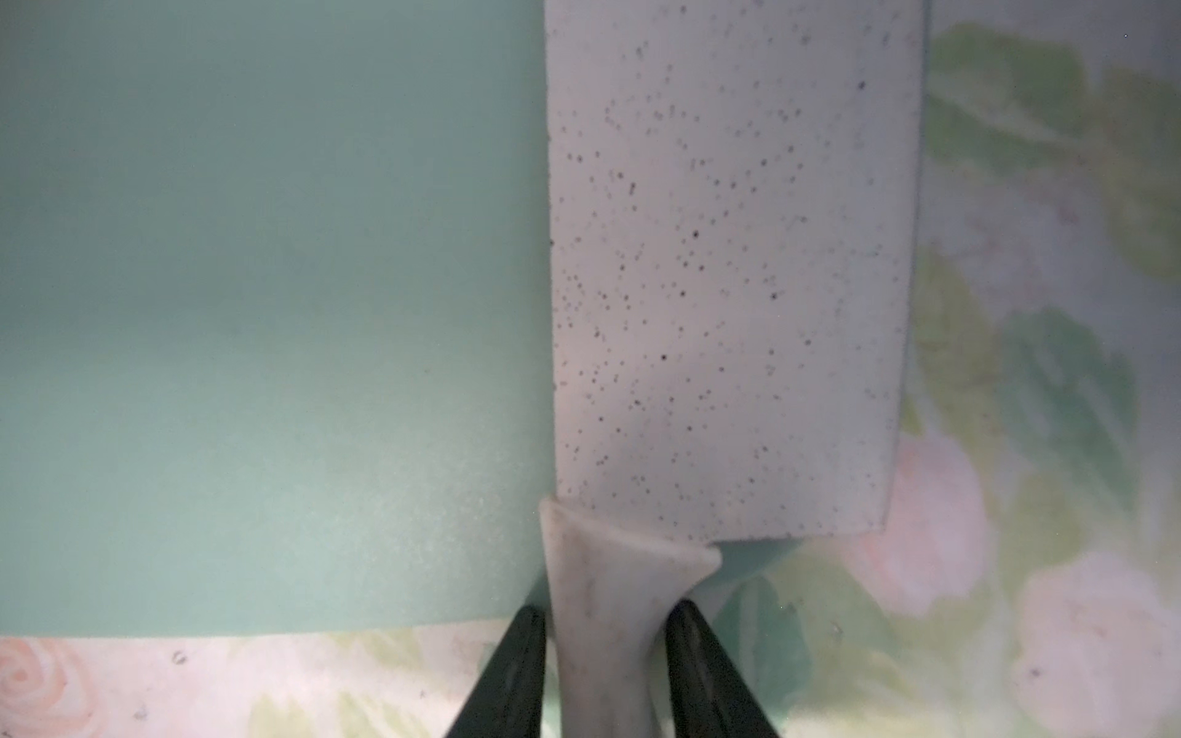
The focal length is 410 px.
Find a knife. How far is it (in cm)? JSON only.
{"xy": [728, 275], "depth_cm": 8.4}
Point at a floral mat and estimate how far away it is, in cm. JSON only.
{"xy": [1054, 319], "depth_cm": 8.2}
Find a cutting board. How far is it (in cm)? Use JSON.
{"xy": [255, 319], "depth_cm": 9.2}
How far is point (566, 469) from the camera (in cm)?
8.7
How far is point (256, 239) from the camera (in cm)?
9.0
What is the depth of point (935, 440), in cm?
8.8
